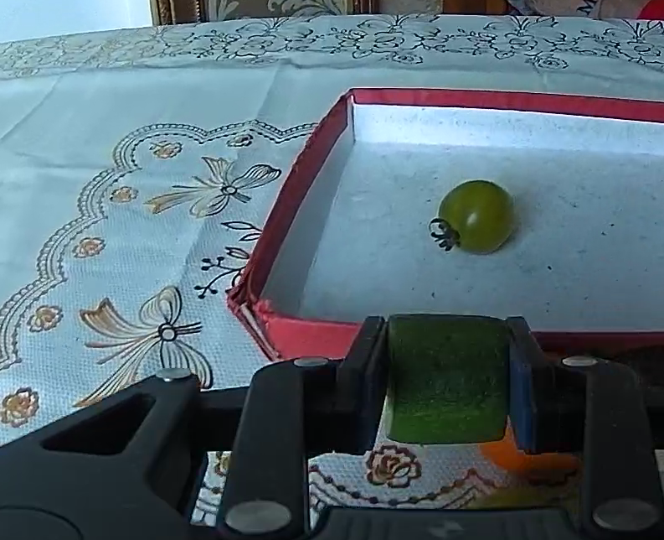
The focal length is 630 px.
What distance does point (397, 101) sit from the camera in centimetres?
35.6

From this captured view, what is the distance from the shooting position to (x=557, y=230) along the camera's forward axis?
29.6 cm

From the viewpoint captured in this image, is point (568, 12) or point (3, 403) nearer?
point (3, 403)

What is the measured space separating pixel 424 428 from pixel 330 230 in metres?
0.18

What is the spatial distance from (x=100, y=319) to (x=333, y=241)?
0.12 metres

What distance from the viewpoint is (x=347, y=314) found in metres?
0.26

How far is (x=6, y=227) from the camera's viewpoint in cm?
33.1

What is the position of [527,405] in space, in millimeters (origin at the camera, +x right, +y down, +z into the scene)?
(33, 25, 105)

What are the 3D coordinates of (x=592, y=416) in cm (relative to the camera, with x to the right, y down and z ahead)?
(3.5, 2.1, 8.1)

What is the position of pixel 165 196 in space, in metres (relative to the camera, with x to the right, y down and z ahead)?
(-0.096, -0.039, 0.348)

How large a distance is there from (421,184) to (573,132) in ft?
0.33

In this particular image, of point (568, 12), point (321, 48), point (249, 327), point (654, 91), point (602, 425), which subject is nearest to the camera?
point (602, 425)

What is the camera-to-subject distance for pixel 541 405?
9.9 centimetres

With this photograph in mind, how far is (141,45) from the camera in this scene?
57.3 cm

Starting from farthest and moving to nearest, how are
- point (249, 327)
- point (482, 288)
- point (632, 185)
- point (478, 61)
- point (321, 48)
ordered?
point (321, 48)
point (478, 61)
point (632, 185)
point (482, 288)
point (249, 327)

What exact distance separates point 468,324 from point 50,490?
0.10 m

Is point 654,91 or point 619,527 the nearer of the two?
point 619,527

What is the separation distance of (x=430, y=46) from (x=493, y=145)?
7.67 inches

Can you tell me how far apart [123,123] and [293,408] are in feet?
1.25

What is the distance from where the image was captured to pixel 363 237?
303 millimetres

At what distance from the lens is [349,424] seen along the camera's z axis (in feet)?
0.35

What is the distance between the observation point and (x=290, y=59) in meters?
0.50

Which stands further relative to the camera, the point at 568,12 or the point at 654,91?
the point at 568,12
